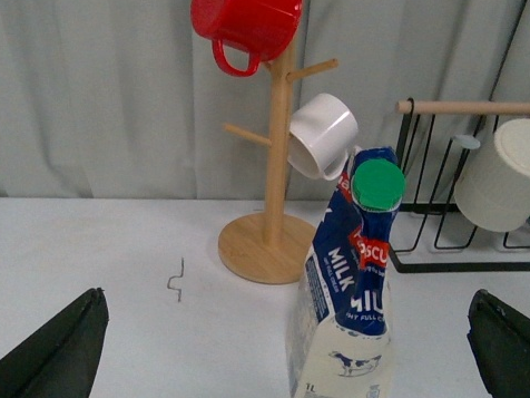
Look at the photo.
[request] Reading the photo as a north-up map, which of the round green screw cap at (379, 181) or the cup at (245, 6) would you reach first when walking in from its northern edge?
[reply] The cup
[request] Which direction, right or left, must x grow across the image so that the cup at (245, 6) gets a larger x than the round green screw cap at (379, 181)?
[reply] Left
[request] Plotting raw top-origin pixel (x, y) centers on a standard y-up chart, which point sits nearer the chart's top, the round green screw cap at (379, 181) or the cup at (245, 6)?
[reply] The round green screw cap
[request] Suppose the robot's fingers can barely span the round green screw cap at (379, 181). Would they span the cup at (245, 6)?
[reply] No
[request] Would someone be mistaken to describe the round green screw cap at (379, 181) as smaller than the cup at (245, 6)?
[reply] No
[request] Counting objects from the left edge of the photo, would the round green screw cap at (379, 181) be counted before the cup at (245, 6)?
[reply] No
